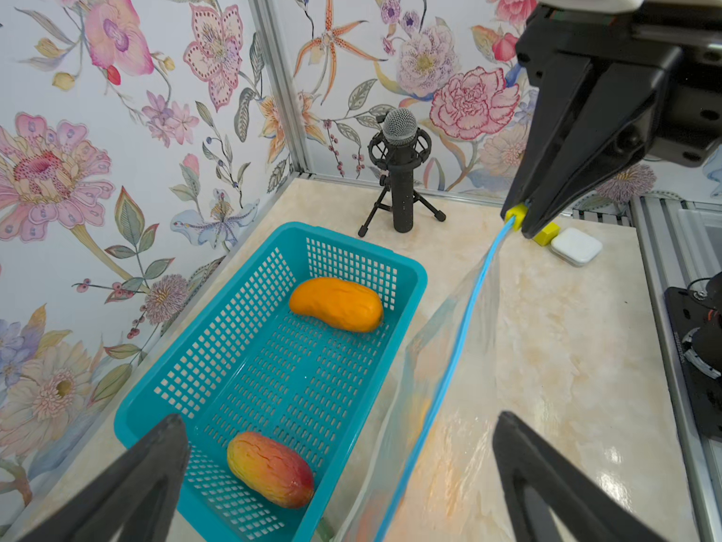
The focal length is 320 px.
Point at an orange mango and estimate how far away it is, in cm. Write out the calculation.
Location: (336, 304)
Edges: (295, 288), (383, 318)
Size in pixels = sqrt((383 - 295)**2 + (318 - 288)**2) = 93 px
Real size ~ 14.6 cm
Distance = focal length * real size / size in pixels = 320 * 14.6 / 93 = 50.2 cm
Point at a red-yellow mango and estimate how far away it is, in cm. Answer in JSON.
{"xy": [269, 469], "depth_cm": 34.4}
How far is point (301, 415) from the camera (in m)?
0.43
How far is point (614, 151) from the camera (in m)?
0.16
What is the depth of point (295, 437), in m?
0.41
